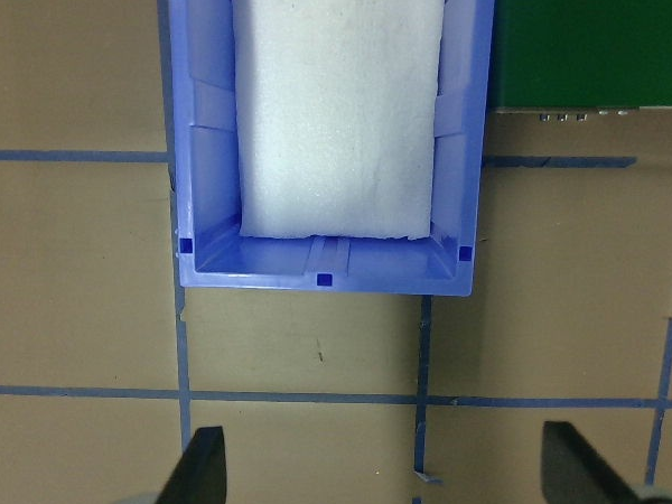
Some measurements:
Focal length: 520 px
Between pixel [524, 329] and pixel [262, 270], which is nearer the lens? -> pixel [262, 270]
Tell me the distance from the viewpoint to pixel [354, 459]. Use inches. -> about 20.8 in
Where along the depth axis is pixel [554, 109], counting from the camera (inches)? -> about 15.1 in
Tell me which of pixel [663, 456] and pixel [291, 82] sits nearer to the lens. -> pixel [291, 82]
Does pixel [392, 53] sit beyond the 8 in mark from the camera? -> yep
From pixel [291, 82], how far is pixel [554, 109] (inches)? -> about 8.0 in
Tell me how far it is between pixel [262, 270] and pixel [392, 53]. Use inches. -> about 8.1 in
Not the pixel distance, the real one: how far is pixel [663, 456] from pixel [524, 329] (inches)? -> about 8.0 in
